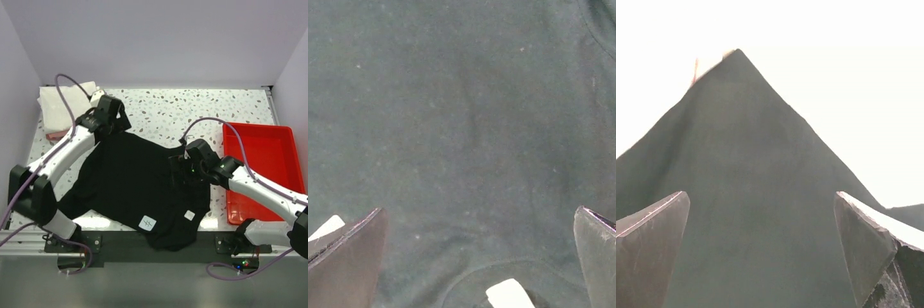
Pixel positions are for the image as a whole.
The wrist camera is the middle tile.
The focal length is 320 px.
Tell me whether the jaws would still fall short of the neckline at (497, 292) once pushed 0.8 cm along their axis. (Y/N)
Y.
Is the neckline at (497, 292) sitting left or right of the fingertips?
Right.
